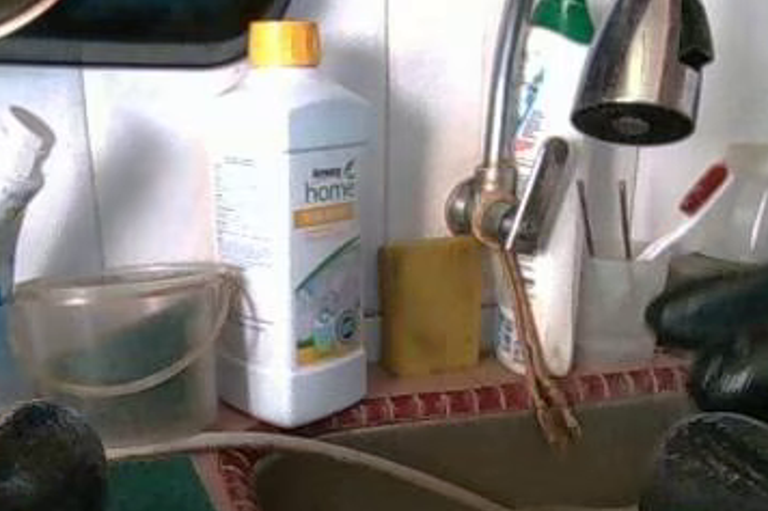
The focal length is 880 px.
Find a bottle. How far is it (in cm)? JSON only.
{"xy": [292, 132], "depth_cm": 45.3}
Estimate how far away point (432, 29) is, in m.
0.55
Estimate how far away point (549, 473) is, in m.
0.57
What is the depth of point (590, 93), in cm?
35.9
